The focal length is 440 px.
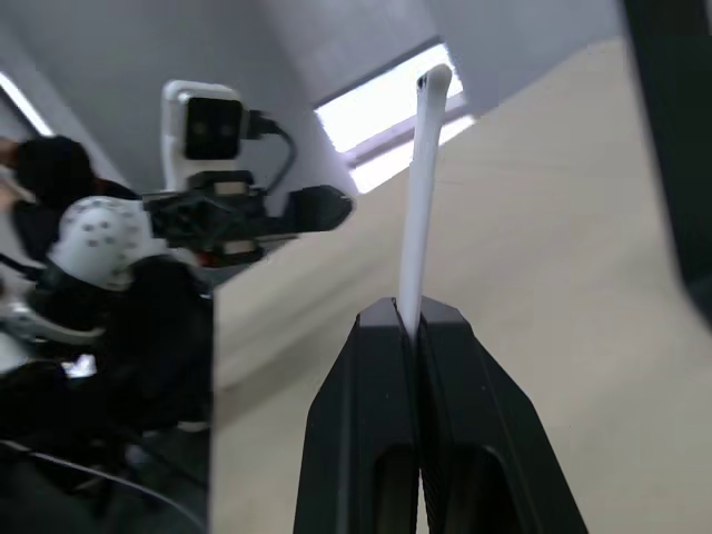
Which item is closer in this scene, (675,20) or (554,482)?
(554,482)

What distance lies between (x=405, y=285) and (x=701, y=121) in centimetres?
16.5

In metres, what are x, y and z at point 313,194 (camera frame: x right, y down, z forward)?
(-0.029, -0.047, 0.303)

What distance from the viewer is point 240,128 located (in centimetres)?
30.0

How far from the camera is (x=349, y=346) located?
76 mm

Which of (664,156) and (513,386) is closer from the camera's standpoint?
(513,386)

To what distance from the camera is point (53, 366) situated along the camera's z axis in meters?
0.343

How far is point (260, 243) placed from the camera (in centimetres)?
30.0

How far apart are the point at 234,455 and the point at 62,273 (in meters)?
0.193

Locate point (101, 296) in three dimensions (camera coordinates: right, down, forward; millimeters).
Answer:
(-205, 28, 351)

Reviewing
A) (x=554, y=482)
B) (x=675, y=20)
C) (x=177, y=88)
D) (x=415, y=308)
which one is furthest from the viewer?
(x=177, y=88)

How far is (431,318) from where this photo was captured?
79 millimetres

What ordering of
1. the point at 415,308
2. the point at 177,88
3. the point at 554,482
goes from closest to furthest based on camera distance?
the point at 554,482 < the point at 415,308 < the point at 177,88

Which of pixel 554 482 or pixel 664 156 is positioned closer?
pixel 554 482

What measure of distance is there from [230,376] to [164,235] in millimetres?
171

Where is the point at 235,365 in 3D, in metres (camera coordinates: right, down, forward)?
(-0.113, 0.097, 0.410)

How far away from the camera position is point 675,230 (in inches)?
7.57

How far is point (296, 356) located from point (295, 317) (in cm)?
7.1

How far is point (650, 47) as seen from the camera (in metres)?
0.156

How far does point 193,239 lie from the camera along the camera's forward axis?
27.4 cm

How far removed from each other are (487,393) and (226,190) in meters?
0.246

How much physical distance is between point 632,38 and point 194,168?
0.816 feet

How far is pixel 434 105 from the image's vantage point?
7.6 centimetres
